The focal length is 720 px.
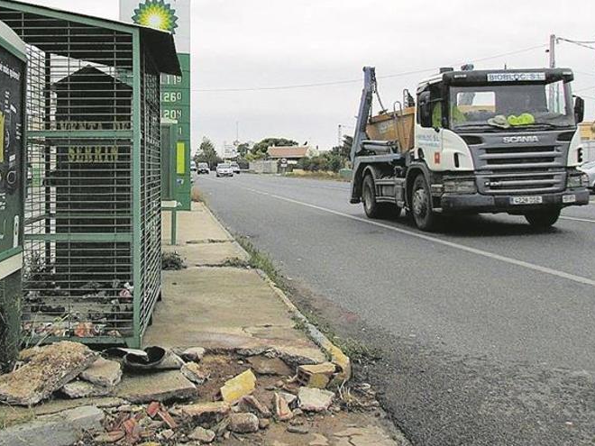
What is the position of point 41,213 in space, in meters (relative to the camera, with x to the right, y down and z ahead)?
(-1.80, -0.06, 4.99)

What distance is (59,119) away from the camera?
16.7ft

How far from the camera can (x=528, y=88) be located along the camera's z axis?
508 inches

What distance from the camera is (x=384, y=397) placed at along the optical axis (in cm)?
449

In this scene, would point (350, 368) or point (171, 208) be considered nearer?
point (350, 368)

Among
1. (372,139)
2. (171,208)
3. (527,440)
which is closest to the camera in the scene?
(527,440)

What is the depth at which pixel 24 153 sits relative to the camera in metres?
4.12

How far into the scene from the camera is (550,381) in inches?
194

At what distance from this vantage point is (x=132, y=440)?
11.5 ft

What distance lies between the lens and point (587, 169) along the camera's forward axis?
31655 millimetres

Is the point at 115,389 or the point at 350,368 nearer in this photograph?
the point at 115,389

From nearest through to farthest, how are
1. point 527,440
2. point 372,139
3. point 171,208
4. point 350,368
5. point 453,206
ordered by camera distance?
1. point 527,440
2. point 350,368
3. point 171,208
4. point 453,206
5. point 372,139

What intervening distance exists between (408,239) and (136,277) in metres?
8.78

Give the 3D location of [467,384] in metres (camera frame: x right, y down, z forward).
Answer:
(1.13, 1.07, 4.82)

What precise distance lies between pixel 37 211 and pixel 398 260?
636cm

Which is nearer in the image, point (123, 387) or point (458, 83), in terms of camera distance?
point (123, 387)

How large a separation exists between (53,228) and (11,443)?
82.0 inches

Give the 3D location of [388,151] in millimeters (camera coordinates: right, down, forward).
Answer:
(2023, -1593, 16207)

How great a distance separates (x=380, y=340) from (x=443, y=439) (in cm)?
213

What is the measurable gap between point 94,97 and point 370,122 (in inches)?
528

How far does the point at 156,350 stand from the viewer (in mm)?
4332

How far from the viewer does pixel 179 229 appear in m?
14.2

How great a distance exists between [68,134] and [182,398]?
71.9 inches
